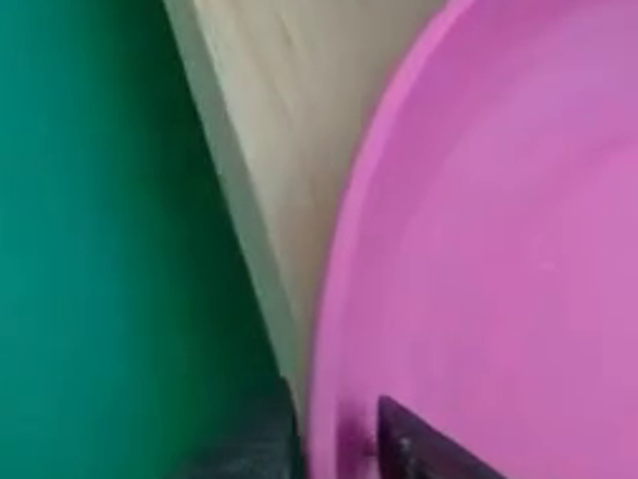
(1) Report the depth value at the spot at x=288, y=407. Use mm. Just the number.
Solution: 97
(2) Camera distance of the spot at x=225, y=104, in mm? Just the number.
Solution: 129
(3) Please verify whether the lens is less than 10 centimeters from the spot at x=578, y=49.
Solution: No.
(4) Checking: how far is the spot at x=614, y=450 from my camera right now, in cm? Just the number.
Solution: 13.4
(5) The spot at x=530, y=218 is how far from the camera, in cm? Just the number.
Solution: 14.2
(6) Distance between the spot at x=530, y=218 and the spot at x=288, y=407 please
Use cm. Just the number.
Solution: 6.4
